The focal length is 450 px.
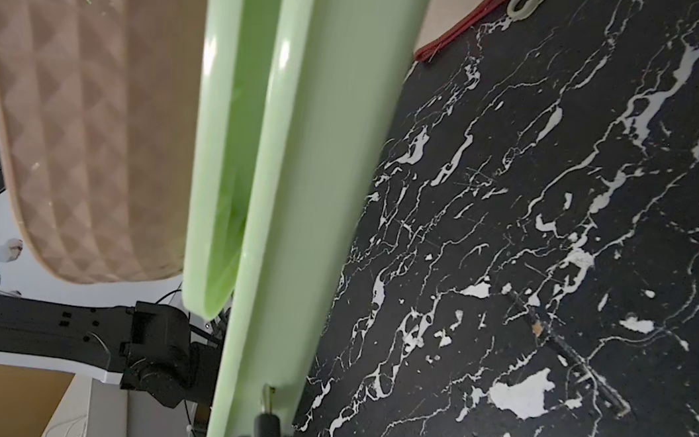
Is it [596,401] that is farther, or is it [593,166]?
[593,166]

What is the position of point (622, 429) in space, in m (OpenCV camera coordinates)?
(0.137, 0.102, 0.261)

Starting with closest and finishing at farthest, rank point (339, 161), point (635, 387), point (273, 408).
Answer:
1. point (339, 161)
2. point (273, 408)
3. point (635, 387)

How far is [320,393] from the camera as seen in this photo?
428 mm

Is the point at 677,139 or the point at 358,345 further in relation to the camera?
the point at 358,345

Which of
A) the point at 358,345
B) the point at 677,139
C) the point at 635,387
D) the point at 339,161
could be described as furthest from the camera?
the point at 358,345

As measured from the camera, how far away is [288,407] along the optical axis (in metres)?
0.110

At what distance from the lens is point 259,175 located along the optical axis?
0.075m

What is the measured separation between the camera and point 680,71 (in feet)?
1.017

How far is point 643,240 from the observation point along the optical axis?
28.7cm

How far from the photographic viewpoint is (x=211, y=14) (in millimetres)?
66

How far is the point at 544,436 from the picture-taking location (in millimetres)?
284

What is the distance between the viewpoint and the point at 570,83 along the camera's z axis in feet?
1.184

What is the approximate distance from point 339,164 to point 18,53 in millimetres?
60

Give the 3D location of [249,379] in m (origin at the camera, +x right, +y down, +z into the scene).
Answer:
(-0.024, 0.035, 0.102)

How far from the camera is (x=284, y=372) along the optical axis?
103mm

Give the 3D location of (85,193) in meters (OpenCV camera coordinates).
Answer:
(-0.057, -0.005, 0.087)

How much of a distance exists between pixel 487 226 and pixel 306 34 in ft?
1.047

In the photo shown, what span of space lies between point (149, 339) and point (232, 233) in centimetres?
41.0

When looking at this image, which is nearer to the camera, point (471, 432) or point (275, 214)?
point (275, 214)

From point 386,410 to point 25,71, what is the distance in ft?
1.145

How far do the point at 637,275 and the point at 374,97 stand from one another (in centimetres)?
26.7

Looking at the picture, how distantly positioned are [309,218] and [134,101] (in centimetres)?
3.9
